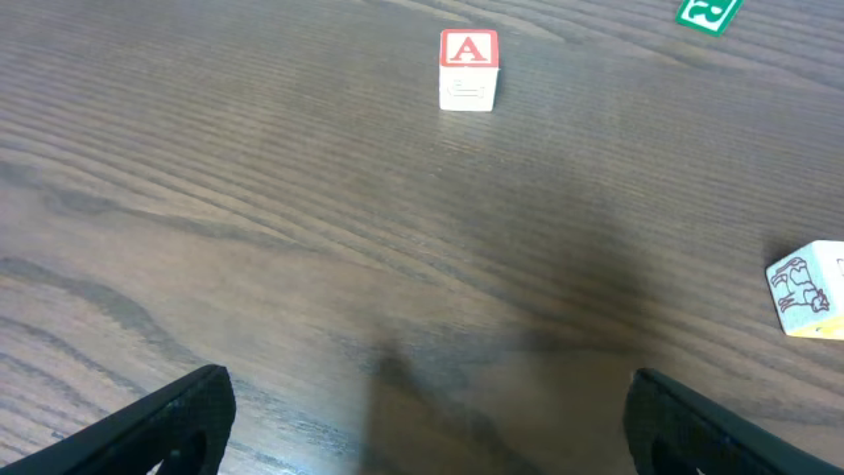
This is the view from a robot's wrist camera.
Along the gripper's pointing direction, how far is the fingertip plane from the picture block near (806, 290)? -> Approx. 7.2 centimetres.
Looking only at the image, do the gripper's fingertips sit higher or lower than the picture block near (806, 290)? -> Lower.
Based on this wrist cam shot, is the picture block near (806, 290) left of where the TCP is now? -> Nope
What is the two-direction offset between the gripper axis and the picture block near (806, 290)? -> 15.3 centimetres to the right, 2.1 centimetres down.
